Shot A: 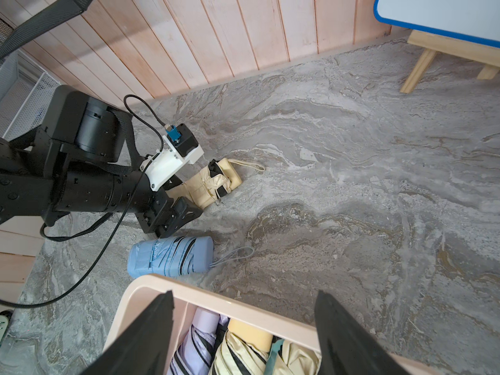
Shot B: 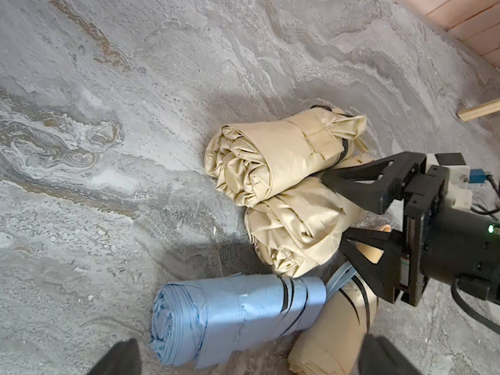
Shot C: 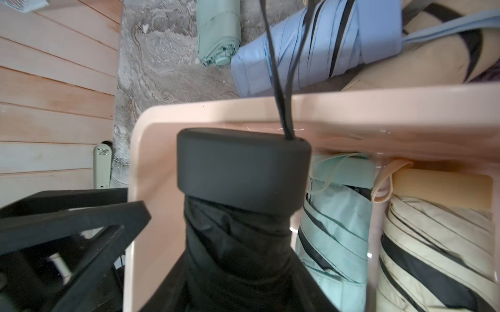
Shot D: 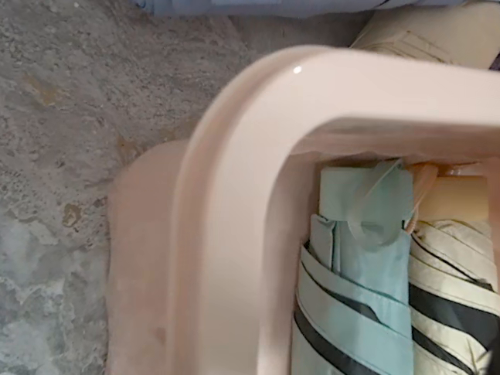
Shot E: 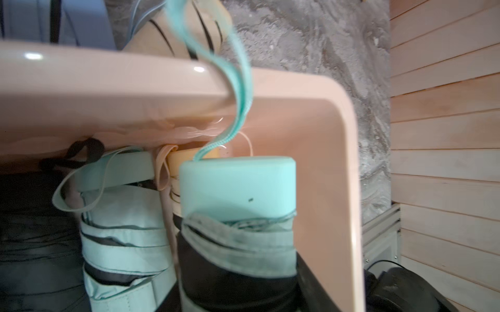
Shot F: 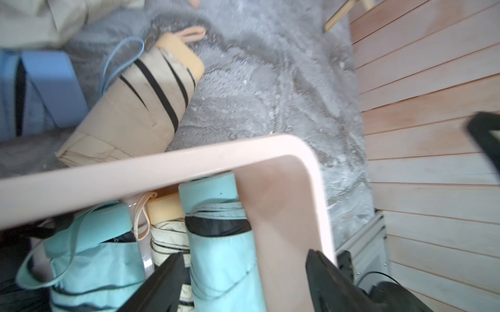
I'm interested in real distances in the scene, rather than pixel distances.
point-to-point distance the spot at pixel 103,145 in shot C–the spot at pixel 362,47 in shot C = 0.53 m
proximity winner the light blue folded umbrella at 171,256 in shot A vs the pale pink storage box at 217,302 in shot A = the pale pink storage box
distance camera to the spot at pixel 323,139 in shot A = 0.38 m
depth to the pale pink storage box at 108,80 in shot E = 0.05 m
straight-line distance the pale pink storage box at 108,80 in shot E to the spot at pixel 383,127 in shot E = 0.54 m
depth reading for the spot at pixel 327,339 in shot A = 0.08 m
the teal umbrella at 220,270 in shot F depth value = 0.13 m
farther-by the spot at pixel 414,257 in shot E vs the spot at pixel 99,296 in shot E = 0.35 m
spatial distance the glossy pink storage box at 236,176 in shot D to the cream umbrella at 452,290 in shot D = 0.16 m
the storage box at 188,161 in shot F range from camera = 0.07 m
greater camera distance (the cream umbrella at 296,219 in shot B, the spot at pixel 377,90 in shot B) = the spot at pixel 377,90 in shot B
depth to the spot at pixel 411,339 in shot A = 0.25 m
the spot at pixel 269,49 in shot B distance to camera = 0.34 m
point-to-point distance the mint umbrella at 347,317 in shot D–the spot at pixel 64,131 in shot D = 0.13 m
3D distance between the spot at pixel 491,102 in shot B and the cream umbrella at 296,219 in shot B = 0.43 m
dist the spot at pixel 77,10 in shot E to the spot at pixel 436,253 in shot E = 0.77 m
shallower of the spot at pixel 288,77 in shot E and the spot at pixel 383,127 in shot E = the spot at pixel 288,77 in shot E
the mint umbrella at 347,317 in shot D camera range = 0.20 m
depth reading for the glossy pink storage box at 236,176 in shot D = 0.09 m
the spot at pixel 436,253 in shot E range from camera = 0.45 m
